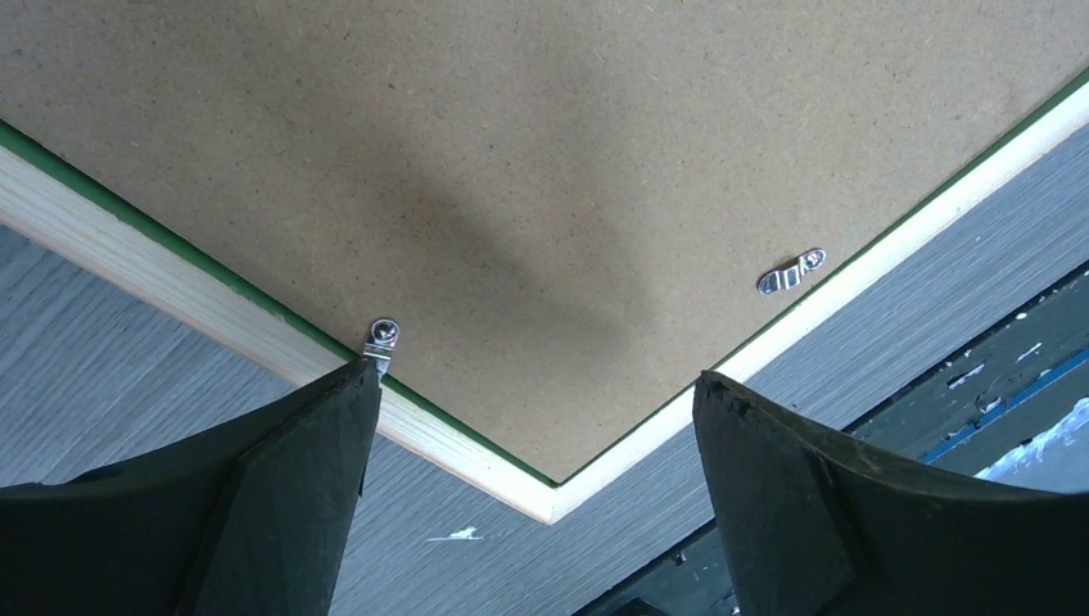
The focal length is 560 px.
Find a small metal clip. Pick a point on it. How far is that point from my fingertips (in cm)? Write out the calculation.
Where the fingertips would meet: pixel (532, 377), depth ~ 14.9 cm
Small metal clip: pixel (781, 279), depth ~ 17.4 cm
Forward = object depth - fingertip depth = 17.4 - 14.9 = 2.5 cm
Right of the fingertips ~ 7.8 cm
Down from the fingertips ~ -2.8 cm
Distance = sqrt(forward**2 + right**2 + down**2) = sqrt(2.5**2 + 7.8**2 + (-2.8)**2) = 8.7 cm
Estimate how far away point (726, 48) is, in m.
0.133
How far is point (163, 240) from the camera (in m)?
0.122
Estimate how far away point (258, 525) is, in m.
0.087
